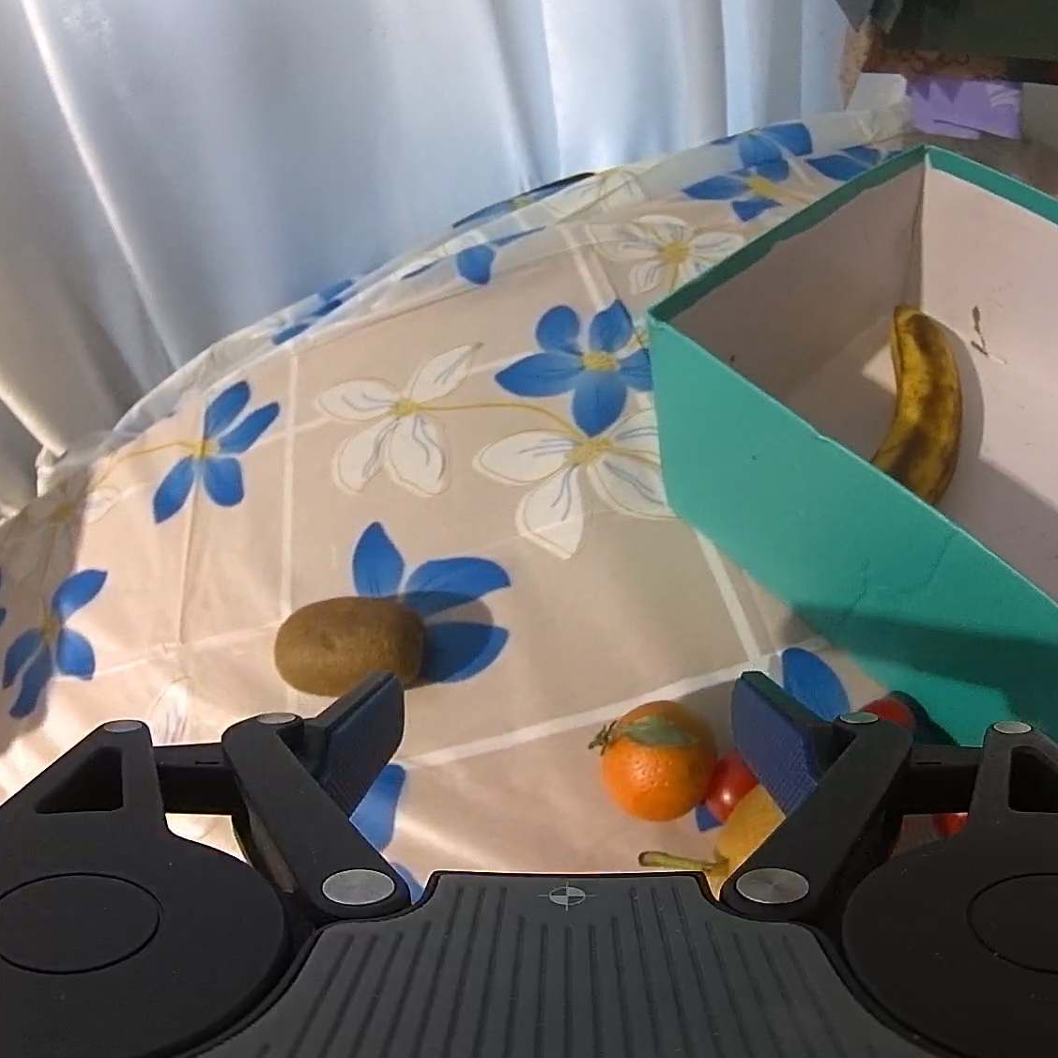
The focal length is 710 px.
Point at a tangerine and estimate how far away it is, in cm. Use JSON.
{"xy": [658, 752], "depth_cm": 21.7}
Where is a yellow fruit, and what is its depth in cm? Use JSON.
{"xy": [747, 828], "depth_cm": 18.4}
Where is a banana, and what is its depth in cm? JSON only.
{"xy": [919, 451], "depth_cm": 27.5}
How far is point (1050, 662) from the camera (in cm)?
15.7
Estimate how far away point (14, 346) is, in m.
0.382
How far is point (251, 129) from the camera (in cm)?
40.0
